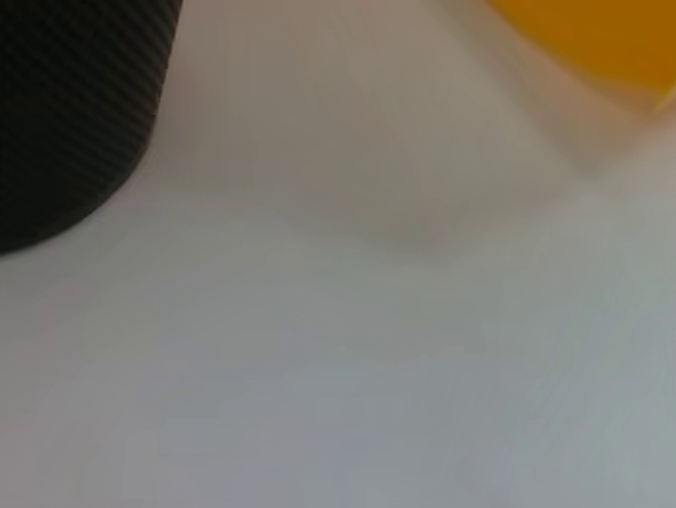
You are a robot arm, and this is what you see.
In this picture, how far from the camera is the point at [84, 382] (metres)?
0.213 m
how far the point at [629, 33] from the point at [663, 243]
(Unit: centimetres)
5.0 cm
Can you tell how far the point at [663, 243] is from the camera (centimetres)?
26.1 cm
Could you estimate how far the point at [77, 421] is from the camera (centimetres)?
21.0 cm
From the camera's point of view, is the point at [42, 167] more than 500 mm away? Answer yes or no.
no
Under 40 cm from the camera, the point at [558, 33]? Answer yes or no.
yes
